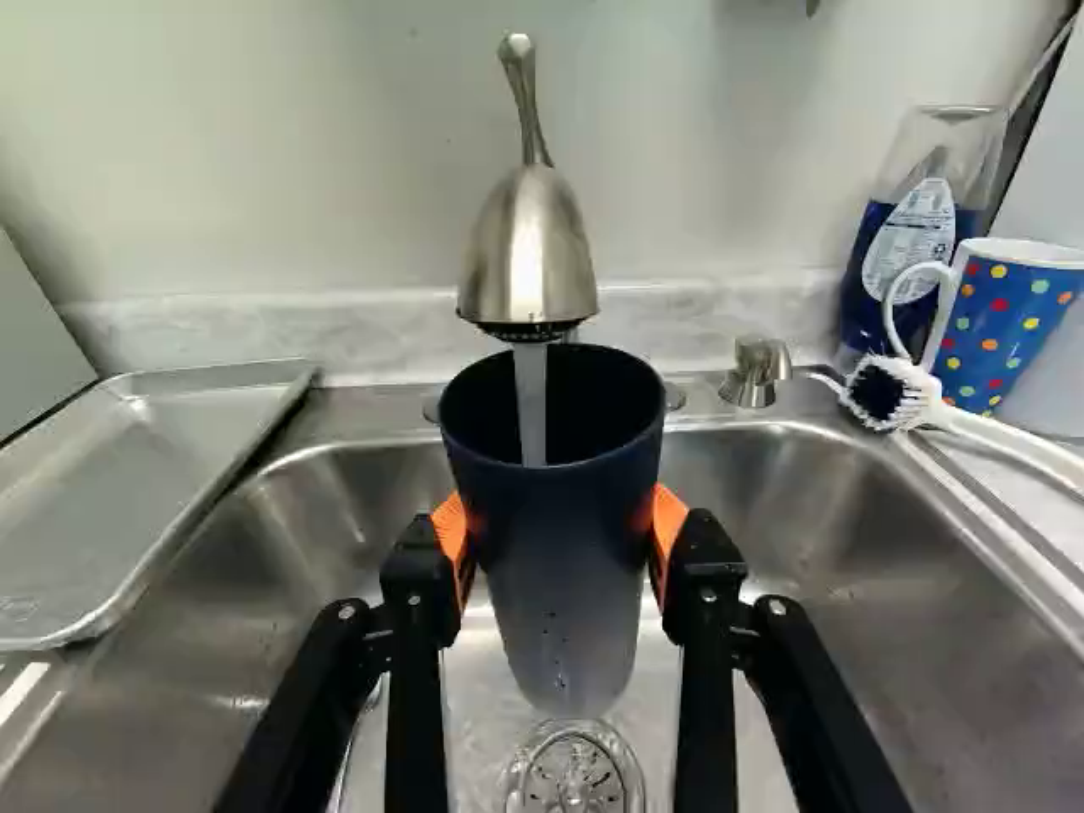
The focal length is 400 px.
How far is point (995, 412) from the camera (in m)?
0.35
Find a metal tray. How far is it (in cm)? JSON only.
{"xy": [107, 483], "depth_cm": 34.1}
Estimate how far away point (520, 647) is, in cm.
15.7
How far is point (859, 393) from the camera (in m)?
0.36
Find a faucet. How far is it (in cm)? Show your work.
Position in the image: (763, 359)
Edge pixels: (747, 406), (770, 339)
Span in the image = sqrt((770 - 747)^2 + (406 - 339)^2) = 71 px
Real span: about 6.6 cm
Distance = focal length * real span / span in the image = 400 * 6.6 / 71 = 37.2 cm
